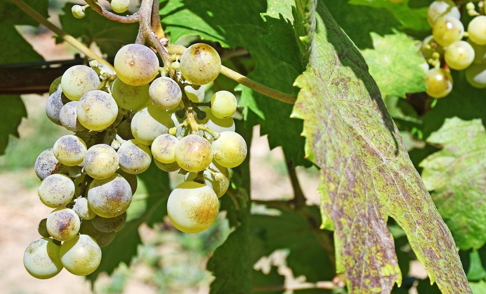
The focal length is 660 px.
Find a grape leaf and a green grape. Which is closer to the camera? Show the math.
Grape leaf: pixel (395, 64), depth: about 32.8 cm
Green grape: pixel (192, 207), depth: about 20.9 cm
Comparison: 20.9 < 32.8
Closer: green grape
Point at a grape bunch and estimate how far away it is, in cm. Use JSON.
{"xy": [129, 149], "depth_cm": 21.7}
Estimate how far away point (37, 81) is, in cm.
29.1
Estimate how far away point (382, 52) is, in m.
0.329
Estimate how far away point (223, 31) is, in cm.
29.6
